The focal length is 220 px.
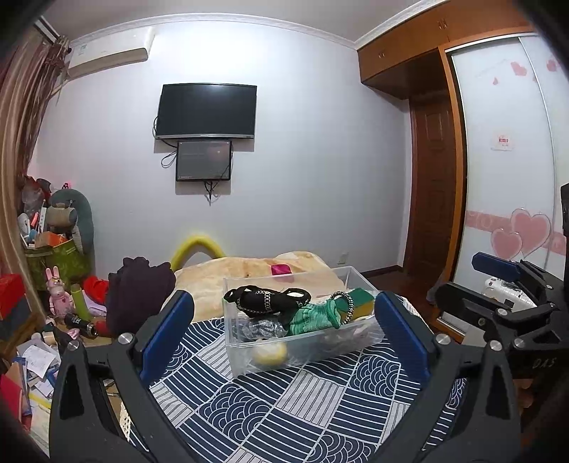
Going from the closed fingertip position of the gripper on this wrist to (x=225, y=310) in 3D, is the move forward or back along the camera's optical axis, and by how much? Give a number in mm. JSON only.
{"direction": "forward", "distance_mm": 160}

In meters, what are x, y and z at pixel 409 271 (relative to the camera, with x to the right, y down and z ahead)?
(1.414, 0.472, 2.167)

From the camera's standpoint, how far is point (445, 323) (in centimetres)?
110.6

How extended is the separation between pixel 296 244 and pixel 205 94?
1.397 meters

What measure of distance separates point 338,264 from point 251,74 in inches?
73.01

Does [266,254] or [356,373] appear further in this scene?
[266,254]

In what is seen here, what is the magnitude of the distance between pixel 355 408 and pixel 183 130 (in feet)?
5.382

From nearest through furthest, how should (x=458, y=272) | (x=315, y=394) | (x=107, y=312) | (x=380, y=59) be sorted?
(x=315, y=394) → (x=107, y=312) → (x=458, y=272) → (x=380, y=59)

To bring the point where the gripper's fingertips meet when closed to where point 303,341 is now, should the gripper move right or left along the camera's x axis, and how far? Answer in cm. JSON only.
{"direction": "right", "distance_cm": 2.4}

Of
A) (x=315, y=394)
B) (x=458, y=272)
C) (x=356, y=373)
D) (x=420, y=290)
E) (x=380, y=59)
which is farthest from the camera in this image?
(x=420, y=290)

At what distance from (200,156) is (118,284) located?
1.022 meters

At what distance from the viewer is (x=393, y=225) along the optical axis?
2.204 m

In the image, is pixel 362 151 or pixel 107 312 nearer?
pixel 107 312

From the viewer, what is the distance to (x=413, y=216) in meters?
2.104

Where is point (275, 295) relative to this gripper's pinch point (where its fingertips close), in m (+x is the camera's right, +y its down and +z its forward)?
(-0.014, 0.060, 0.176)

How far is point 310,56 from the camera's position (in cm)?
151.9

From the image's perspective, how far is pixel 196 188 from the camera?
4.842 feet

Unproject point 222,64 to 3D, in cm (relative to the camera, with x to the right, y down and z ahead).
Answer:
(-49.1, -130.7, 131.4)

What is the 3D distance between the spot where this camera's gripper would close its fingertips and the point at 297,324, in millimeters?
199

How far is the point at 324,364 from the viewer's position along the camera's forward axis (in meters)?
0.275

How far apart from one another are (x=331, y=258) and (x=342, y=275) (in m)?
1.608

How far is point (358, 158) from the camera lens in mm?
1881

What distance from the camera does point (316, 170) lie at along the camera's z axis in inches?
69.39

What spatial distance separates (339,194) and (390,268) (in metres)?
1.148

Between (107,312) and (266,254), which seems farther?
(266,254)

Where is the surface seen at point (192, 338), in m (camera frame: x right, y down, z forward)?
(-0.155, 0.182, 0.311)

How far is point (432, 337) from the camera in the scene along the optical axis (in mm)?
66
